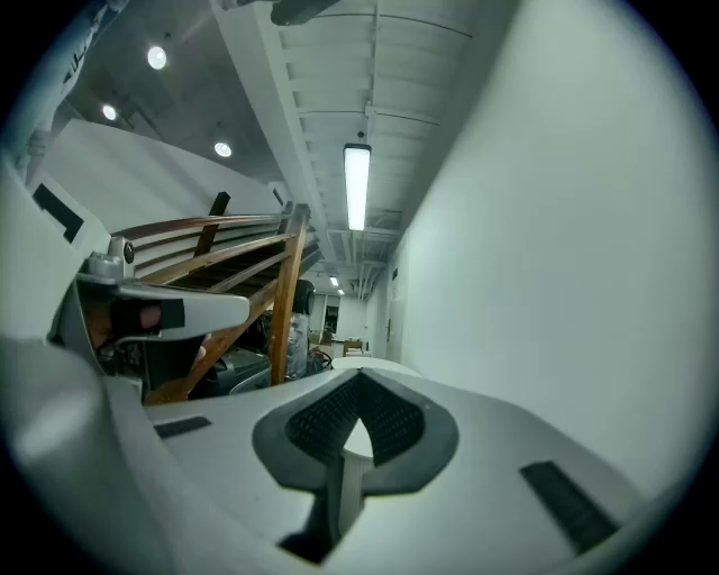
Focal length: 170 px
Question: Estimate how far from the lens the ceiling light near (x=356, y=179) is.
(A) 4 ft (B) 2 ft (C) 11 ft (D) 7 ft
Answer: A

Question: Estimate how far from the lens the railing near (x=287, y=292) is.
(A) 3 ft (B) 5 ft
Answer: B

Question: Estimate how far from the lens the surface at (x=349, y=231) is.
(A) 65 ft (B) 32 ft (C) 15 ft (D) 7 ft
Answer: D

Question: Estimate how far from the lens the surface at (x=384, y=362) is.
(A) 13 ft (B) 4 ft (C) 7 ft
Answer: B

Question: Estimate how far from the lens the surface at (x=380, y=336) is.
(A) 37 ft (B) 19 ft (C) 10 ft
Answer: C

Question: Estimate how far from the lens the surface at (x=298, y=172) is.
(A) 4 ft (B) 11 ft (C) 7 ft (D) 3 ft
Answer: A

Question: What is the true 3D distance from the ceiling light near (x=356, y=179) to the surface at (x=380, y=336)?
(A) 4 ft (B) 8 ft
Answer: B

Question: What depth would a depth sensor at the camera report for the surface at (x=465, y=222)?
(A) 1 ft (B) 2 ft
Answer: B

